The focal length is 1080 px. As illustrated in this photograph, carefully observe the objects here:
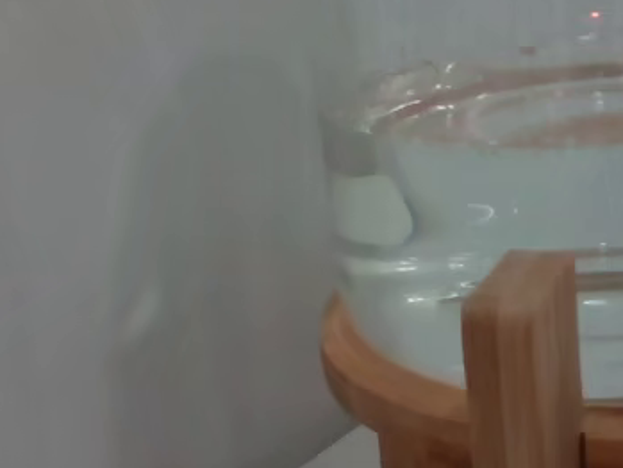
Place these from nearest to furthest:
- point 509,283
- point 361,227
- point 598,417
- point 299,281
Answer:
point 509,283 → point 598,417 → point 361,227 → point 299,281

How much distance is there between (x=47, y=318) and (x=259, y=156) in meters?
0.100

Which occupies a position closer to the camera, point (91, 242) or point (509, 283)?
point (509, 283)

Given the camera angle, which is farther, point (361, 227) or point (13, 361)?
point (13, 361)

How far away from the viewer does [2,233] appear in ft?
1.057

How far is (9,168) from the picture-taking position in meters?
0.320

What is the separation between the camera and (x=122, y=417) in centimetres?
36.6

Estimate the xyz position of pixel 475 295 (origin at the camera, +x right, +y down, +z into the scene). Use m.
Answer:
(0.031, 0.012, 0.205)

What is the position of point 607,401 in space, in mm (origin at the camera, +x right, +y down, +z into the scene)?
(64, 36, 237)

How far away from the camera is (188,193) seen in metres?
0.371

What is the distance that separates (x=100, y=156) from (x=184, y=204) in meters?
0.039

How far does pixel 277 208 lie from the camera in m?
0.403

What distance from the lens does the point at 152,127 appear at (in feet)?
1.167

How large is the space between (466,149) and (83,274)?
15.4 cm

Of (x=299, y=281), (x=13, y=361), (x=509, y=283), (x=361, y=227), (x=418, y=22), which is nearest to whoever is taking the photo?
(x=509, y=283)

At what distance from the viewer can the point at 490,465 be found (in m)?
0.212

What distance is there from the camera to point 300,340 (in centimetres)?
42.3

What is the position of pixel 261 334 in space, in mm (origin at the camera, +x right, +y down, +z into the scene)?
(-19, 38, 408)

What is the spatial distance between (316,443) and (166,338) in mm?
96

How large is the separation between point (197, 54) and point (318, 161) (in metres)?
0.073

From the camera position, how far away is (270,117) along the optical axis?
393mm

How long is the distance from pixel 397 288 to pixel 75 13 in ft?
0.455

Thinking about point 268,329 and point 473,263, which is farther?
point 268,329
